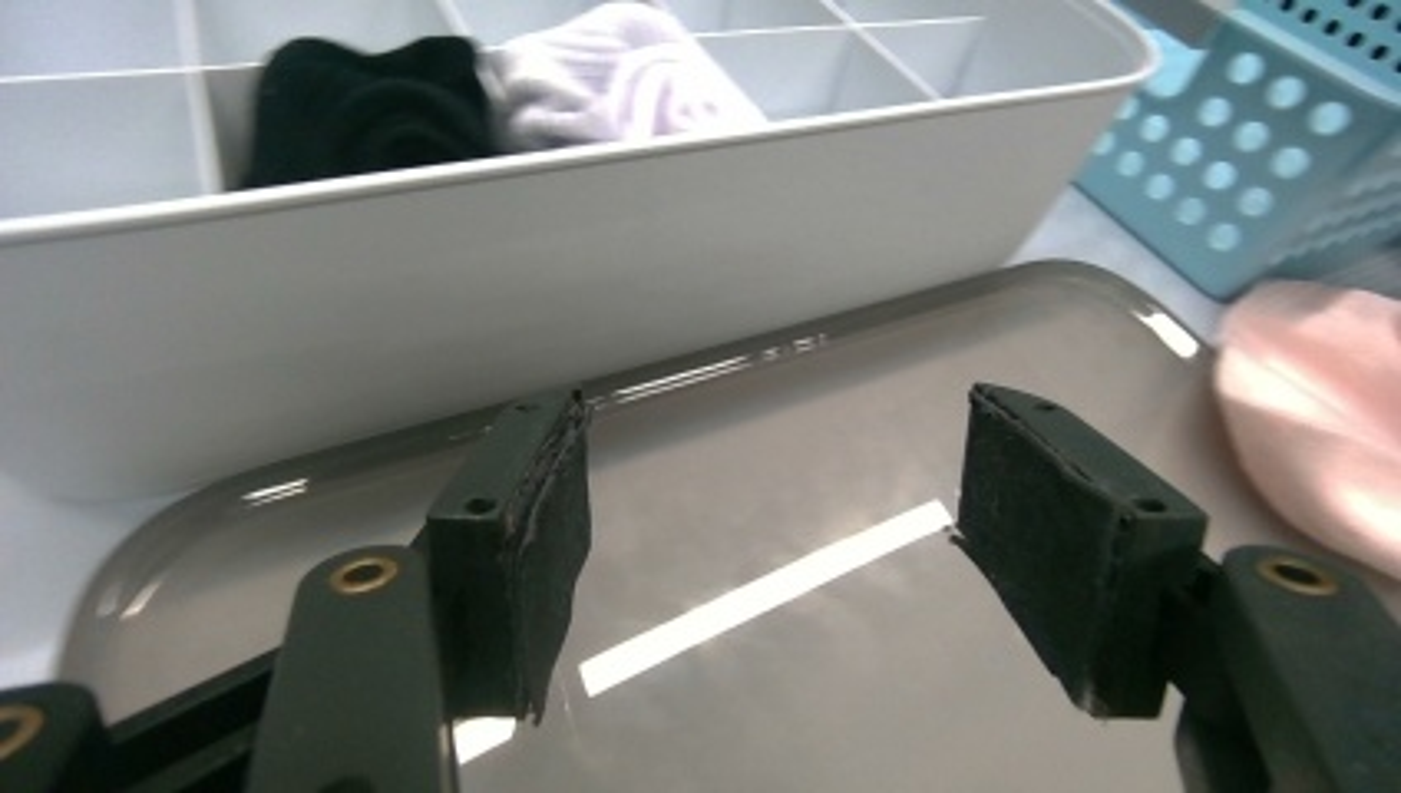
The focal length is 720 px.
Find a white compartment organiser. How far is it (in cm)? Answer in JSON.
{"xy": [239, 328], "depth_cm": 12.4}
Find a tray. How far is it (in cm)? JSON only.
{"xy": [774, 451], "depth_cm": 18.8}
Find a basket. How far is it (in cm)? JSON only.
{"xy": [1244, 170], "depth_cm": 24.2}
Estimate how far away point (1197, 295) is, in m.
0.268
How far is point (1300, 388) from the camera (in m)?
0.241
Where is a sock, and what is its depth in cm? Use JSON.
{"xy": [361, 113], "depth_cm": 14.1}
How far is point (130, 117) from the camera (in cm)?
15.8
